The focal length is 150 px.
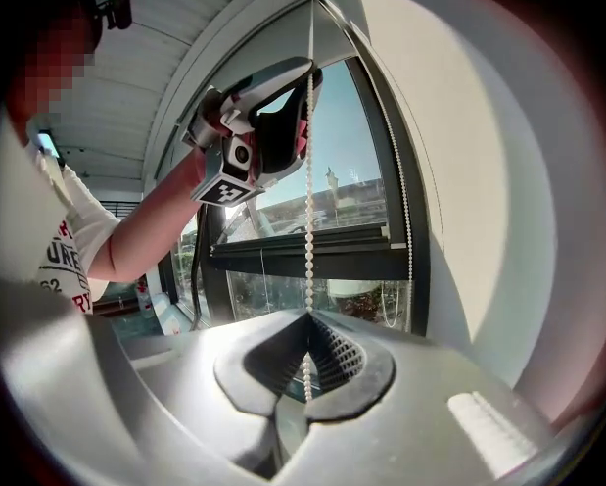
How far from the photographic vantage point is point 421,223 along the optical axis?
22.6 centimetres

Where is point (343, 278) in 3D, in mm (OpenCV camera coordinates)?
(101, 91, 359)

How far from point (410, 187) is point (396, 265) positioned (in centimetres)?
16.3

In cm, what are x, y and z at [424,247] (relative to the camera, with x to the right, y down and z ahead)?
(22.6, 1.0, 22.6)

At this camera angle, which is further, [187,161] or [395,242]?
[395,242]

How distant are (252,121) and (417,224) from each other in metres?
0.31

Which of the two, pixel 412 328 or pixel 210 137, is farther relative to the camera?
pixel 412 328

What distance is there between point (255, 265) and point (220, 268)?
0.962 ft

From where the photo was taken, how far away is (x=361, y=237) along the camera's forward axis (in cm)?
32.0

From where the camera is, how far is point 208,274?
0.72 meters

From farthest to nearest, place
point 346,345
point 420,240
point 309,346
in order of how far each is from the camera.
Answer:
1. point 420,240
2. point 309,346
3. point 346,345

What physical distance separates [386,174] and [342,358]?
1.089 ft

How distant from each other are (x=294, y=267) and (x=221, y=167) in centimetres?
35.0

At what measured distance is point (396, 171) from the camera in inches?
10.19

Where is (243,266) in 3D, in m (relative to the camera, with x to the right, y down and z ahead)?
(-0.240, 0.093, 0.573)

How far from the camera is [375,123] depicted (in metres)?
0.27

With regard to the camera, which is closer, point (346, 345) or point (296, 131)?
point (346, 345)

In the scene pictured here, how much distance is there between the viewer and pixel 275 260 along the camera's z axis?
0.47 meters

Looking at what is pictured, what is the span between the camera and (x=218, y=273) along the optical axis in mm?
740

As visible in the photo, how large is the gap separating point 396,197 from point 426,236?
0.10m

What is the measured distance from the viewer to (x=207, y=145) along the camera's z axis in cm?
12.5

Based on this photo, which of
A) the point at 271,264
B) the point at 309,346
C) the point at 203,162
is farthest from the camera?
the point at 271,264

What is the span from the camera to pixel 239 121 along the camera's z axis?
12.6cm
